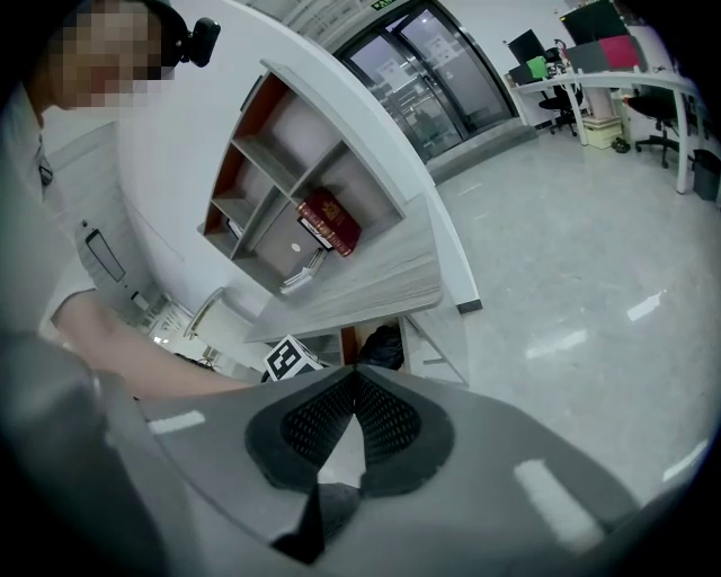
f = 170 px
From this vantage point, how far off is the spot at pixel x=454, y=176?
Roughly 217.7 cm.
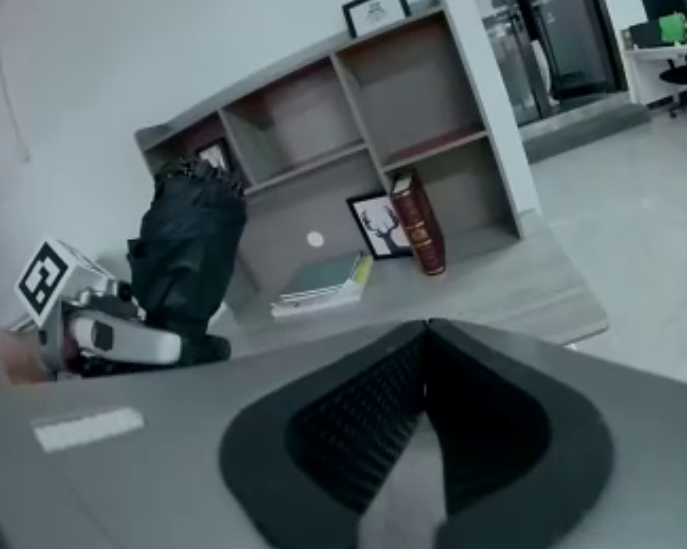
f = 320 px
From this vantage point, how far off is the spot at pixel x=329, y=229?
Roughly 98.3 cm.
